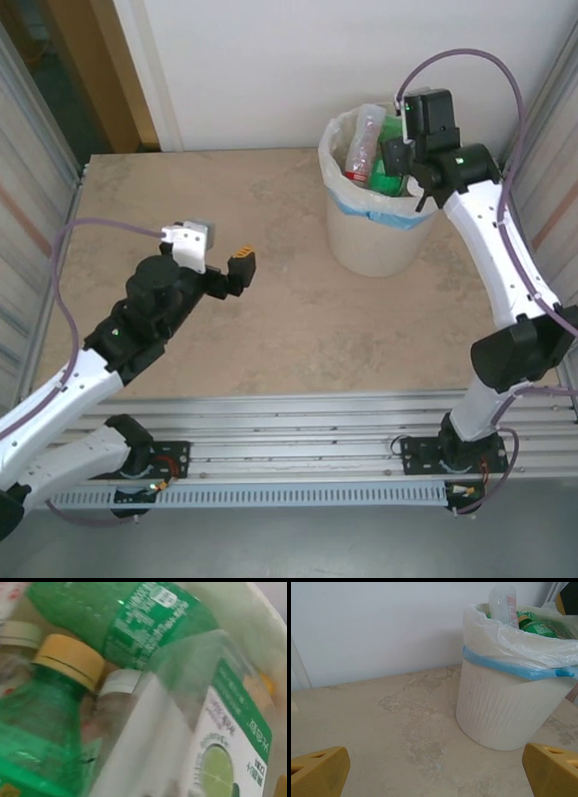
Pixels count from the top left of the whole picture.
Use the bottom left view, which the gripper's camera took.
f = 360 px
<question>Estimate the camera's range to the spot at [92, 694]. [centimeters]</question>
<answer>It's about 18.0 centimeters away.</answer>
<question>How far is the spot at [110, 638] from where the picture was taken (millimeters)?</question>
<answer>192 millimeters from the camera.</answer>
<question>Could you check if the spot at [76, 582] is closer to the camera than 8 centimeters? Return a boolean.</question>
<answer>False</answer>
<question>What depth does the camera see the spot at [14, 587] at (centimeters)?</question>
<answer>Somewhere near 14.2 centimeters.</answer>
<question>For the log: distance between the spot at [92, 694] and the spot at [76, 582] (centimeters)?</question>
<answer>~6.5 centimeters</answer>
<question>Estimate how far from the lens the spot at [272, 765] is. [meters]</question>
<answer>I'd estimate 0.205 meters.</answer>
